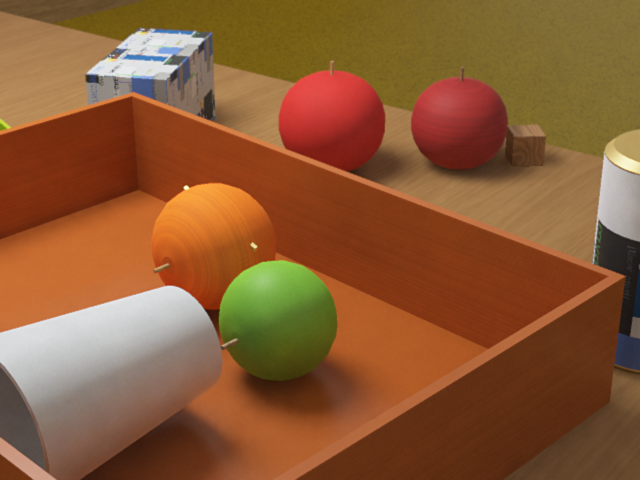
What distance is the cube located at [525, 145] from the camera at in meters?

0.917

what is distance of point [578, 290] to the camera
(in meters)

0.617

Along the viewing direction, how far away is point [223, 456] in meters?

0.586

